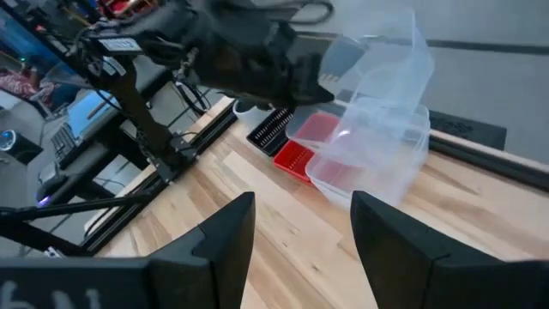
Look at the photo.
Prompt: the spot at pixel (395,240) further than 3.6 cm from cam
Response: Yes.

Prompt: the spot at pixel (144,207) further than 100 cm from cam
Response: No.

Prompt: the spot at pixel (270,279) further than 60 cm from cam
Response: No.

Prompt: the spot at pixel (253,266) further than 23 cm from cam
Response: Yes.

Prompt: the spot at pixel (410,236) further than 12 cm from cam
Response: No.

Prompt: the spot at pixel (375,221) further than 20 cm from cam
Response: No.

